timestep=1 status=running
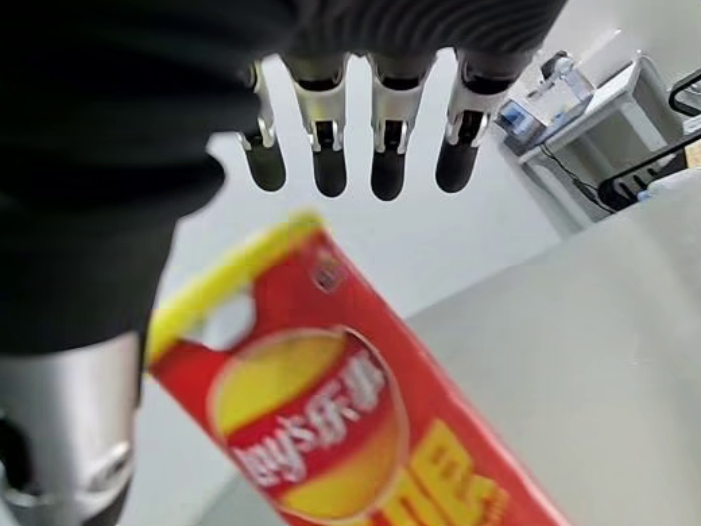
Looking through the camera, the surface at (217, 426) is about 0.110 m away.
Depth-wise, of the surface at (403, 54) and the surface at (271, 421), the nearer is the surface at (403, 54).
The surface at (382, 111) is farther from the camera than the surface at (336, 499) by 0.037 m.
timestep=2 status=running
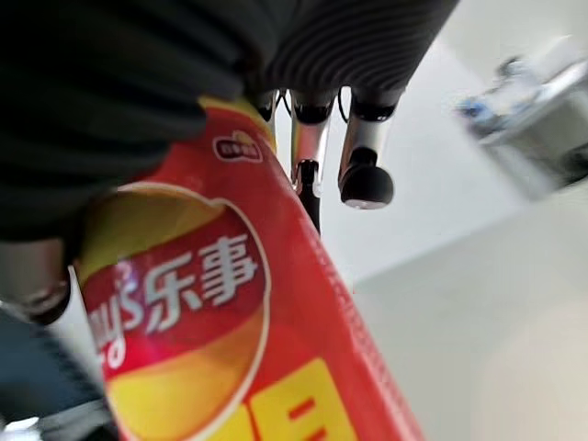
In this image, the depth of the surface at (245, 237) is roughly 0.066 m.
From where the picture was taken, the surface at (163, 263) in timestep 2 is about 0.064 m away.
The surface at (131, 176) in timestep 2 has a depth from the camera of 0.062 m.
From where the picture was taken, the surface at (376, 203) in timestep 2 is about 0.126 m away.
